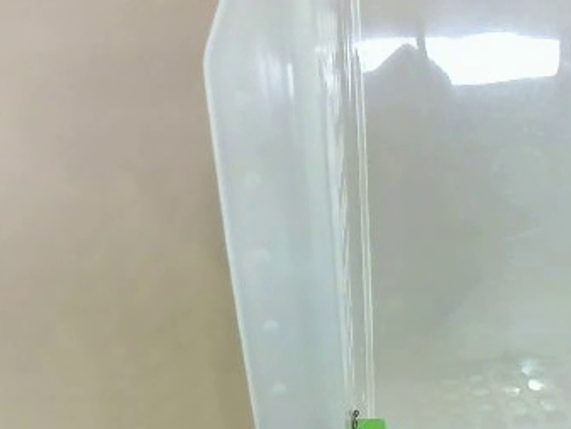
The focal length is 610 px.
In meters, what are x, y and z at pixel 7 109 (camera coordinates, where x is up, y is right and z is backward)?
(0.036, -0.091, -0.187)

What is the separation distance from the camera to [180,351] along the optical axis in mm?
207

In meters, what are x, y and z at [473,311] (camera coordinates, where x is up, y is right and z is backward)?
(-0.031, 0.061, -0.190)

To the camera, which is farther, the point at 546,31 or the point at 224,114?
the point at 546,31

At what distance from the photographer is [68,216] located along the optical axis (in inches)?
7.71

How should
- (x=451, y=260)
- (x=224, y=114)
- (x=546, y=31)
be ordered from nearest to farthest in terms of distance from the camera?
(x=224, y=114)
(x=546, y=31)
(x=451, y=260)

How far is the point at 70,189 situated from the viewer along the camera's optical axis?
0.19 m

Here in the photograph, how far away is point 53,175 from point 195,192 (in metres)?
0.05

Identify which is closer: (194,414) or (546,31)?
(546,31)

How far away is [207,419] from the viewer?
0.21 metres

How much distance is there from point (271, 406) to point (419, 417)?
0.458 ft

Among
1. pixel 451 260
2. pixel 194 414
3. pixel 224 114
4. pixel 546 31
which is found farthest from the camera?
pixel 194 414

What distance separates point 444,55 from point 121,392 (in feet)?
0.53

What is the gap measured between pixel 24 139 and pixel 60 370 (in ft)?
0.29

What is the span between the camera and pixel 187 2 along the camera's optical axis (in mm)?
168

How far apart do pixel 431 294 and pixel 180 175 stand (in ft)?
0.28

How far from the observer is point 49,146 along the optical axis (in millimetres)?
189

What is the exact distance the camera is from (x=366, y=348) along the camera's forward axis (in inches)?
7.74

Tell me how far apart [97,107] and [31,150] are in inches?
1.15

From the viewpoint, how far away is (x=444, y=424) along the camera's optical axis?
0.675 feet

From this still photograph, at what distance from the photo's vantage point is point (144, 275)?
0.20 meters

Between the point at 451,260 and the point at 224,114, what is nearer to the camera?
the point at 224,114

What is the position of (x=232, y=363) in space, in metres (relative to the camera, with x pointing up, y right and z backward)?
(-0.051, -0.018, -0.205)
